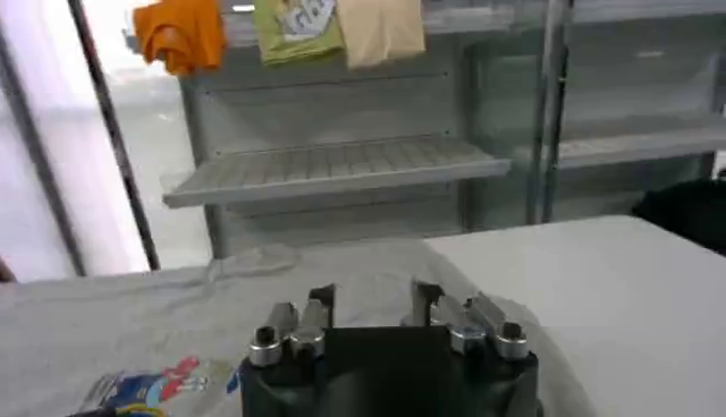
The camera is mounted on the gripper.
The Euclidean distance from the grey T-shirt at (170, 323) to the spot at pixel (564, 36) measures ninety-one centimetres.
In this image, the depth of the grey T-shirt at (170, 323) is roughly thirty-four centimetres.
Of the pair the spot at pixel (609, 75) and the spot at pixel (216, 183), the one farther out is the spot at pixel (609, 75).
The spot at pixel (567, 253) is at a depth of forty-one centimetres.
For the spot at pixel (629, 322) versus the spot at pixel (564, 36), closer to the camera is the spot at pixel (629, 322).
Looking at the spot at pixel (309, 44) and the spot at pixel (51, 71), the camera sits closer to the spot at pixel (309, 44).
